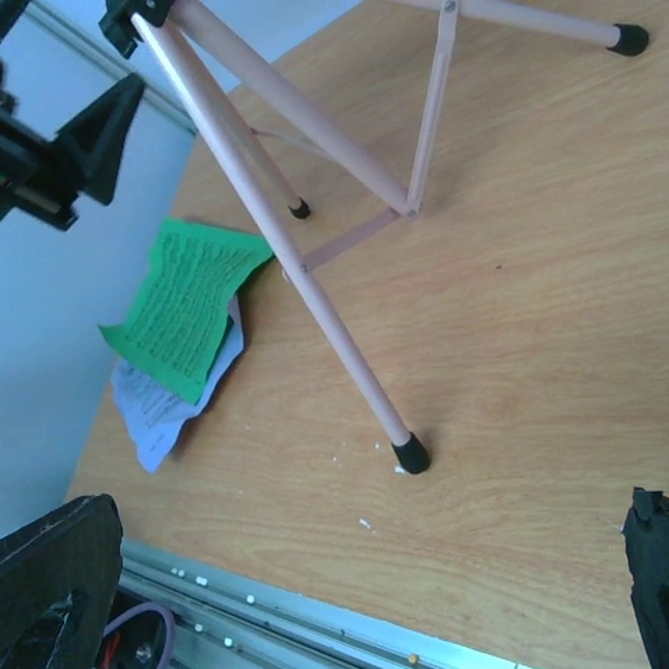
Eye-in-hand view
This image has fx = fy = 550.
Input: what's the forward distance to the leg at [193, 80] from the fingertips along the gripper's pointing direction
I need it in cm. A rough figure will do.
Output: Roughly 24 cm.
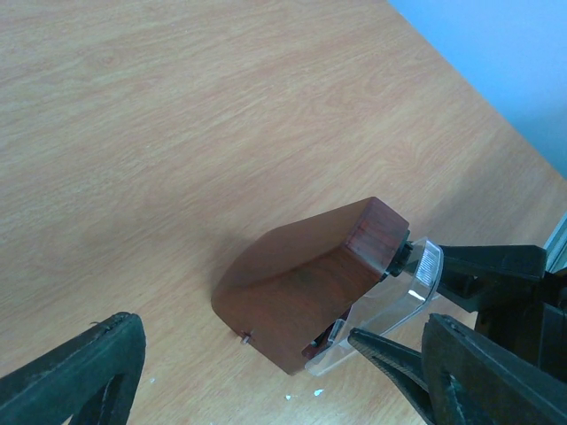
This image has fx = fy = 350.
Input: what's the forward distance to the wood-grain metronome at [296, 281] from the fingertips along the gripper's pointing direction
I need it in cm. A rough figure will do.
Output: Roughly 9 cm.
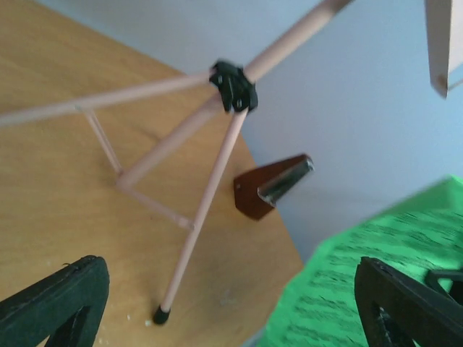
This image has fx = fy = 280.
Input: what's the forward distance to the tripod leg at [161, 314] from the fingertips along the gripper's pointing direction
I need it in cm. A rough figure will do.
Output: Roughly 18 cm.
